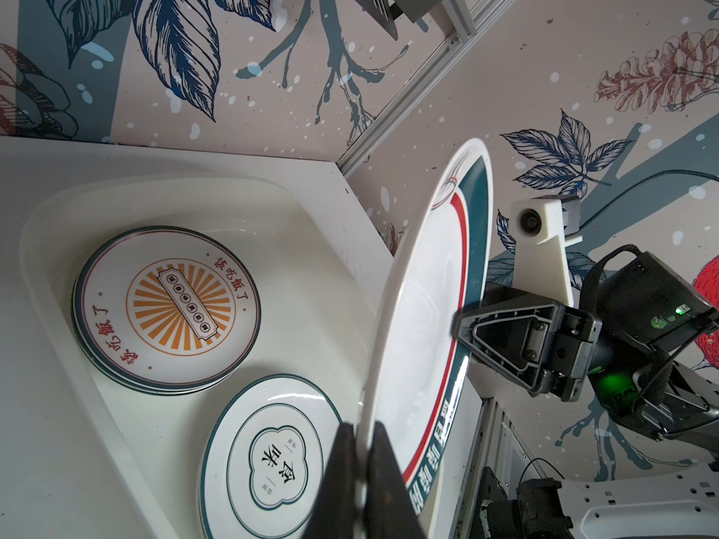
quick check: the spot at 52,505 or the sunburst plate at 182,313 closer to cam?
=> The spot at 52,505 is the nearer one.
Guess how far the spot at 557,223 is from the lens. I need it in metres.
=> Roughly 0.233 metres.
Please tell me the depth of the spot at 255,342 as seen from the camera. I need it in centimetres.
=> 37.2 centimetres or so.
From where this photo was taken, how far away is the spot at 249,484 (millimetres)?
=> Looks like 316 millimetres.
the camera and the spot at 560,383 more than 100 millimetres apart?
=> Yes.
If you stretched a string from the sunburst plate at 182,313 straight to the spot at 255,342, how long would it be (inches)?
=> Somewhere around 3.4 inches.
